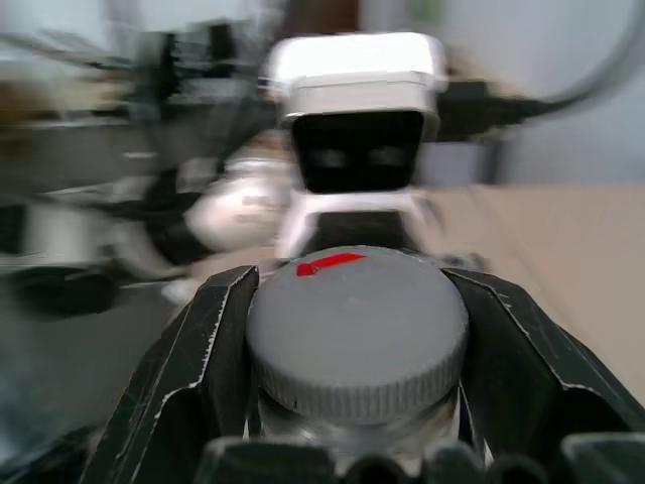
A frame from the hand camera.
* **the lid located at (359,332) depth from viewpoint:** 8 cm
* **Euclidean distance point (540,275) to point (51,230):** 48 cm
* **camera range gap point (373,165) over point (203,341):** 7 cm
